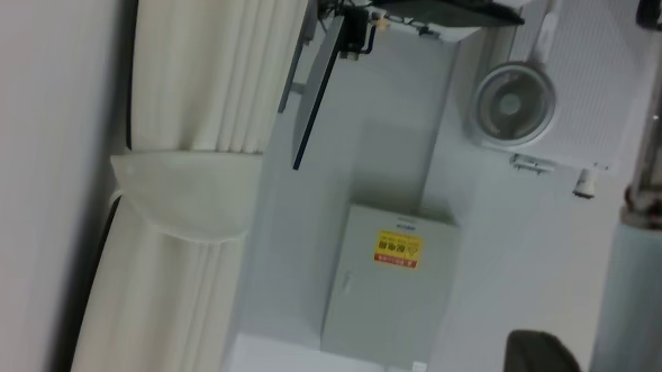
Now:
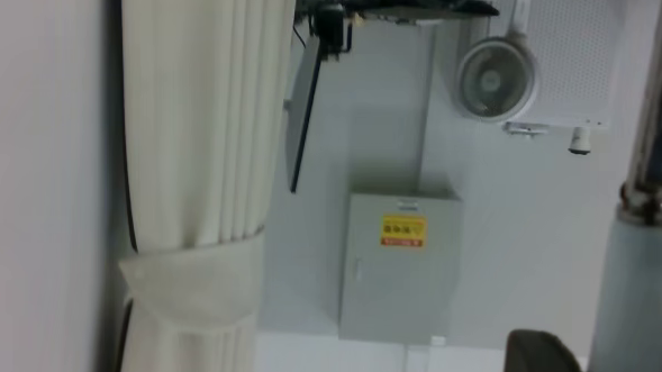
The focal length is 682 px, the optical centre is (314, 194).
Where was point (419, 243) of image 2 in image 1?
[413, 264]
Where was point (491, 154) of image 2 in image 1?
[496, 185]
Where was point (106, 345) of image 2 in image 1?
[85, 241]
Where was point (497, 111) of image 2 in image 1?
[510, 136]
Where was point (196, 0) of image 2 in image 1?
out of view
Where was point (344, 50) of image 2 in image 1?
[364, 50]
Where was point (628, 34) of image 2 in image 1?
[646, 82]
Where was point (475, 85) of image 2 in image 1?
[493, 107]
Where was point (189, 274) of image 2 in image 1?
[181, 176]
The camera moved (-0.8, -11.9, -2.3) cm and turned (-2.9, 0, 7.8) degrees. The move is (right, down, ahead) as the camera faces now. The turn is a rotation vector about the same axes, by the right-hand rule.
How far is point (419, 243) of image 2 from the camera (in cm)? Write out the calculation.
Same point in image 1: (413, 264)
Lens distortion: small
Without the rotation = (413, 264) rotated by (2.9, 0, -7.8) degrees = (419, 215)
Disparity in y = 215 - 243 = -28 px
Pixels from centre = 215 - 194 = 21 px
Depth = (focal length * move down - pixels from centre * move ahead) / disparity = (682 * (-11.9) - 21 * (-2.3)) / (-28) = (-8115.8 - (-48.3)) / (-28) = -8067.5 / (-28) = 288.1 cm
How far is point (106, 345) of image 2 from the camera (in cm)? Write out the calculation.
Same point in image 1: (85, 241)
Lens distortion: small
Without the rotation = (85, 241) rotated by (2.9, 0, -7.8) degrees = (92, 237)
Disparity in y = 237 - 345 = -108 px
Pixels from centre = 237 - 194 = 43 px
Depth = (focal length * move down - pixels from centre * move ahead) / disparity = (682 * (-11.9) - 43 * (-2.3)) / (-108) = (-8115.8 - (-98.9)) / (-108) = -8016.9 / (-108) = 74.2 cm
